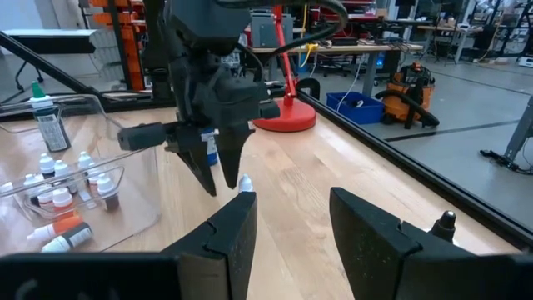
Sideways adjustment for the white bottle cap near <244, 183>?

Left 4.3 cm.

How much more must the gripper move forward for its fingers to be level with the white bottle cap near <244, 183>?

22.3 cm.

